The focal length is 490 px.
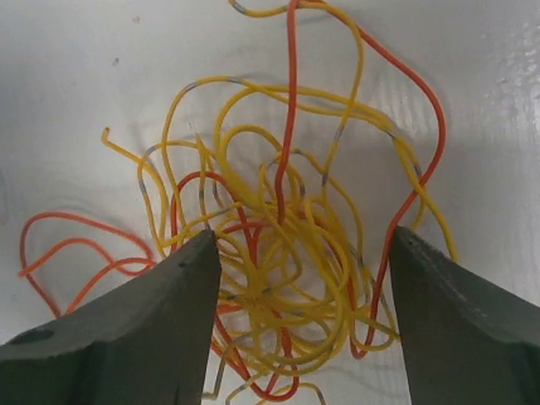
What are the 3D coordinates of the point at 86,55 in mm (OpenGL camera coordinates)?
(-65, 53, -178)

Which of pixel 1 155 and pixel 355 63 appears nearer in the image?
pixel 355 63

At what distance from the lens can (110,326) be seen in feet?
0.269

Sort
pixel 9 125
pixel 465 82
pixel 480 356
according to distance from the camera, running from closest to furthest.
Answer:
pixel 480 356 < pixel 465 82 < pixel 9 125

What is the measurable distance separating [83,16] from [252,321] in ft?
0.401

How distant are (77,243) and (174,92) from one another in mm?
72

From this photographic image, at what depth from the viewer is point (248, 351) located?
17.6 centimetres

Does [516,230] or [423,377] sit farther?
[516,230]

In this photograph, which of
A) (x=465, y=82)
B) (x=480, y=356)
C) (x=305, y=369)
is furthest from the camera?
(x=305, y=369)

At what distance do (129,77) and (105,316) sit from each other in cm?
10.9

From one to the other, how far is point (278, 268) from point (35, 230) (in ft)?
0.337

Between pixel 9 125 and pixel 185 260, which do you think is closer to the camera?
pixel 185 260

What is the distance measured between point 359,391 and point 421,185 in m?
0.073

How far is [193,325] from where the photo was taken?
0.361 ft

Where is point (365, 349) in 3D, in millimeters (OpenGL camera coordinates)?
(32, -48, -162)

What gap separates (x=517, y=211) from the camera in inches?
5.39

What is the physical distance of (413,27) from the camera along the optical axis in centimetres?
13.7

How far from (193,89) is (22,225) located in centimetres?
9.5

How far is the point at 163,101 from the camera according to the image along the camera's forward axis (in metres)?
0.171

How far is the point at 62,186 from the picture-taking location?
0.633 ft

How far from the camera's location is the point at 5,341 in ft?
0.719

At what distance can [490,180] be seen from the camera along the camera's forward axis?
0.453 feet

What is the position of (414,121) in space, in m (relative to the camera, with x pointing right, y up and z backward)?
(0.043, 0.024, -0.142)
